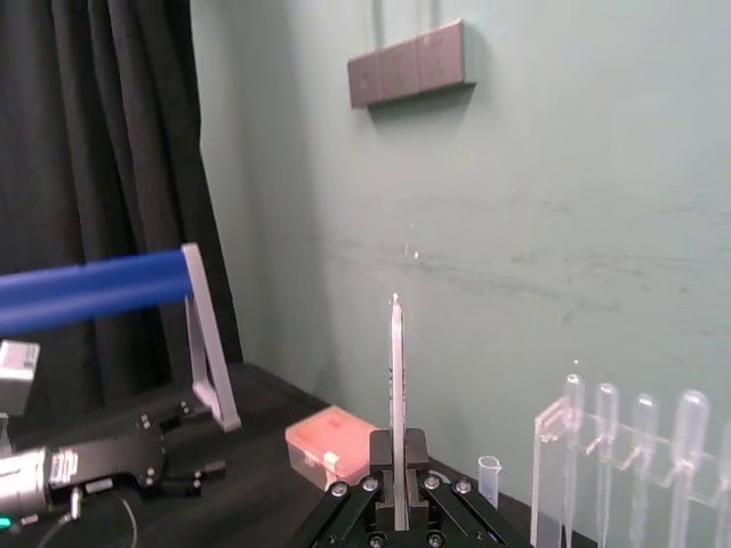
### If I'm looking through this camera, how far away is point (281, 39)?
approximately 41 inches

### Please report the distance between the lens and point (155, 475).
approximately 16 inches

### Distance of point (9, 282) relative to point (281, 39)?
approximately 31 inches

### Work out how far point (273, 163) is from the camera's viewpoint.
approximately 46 inches

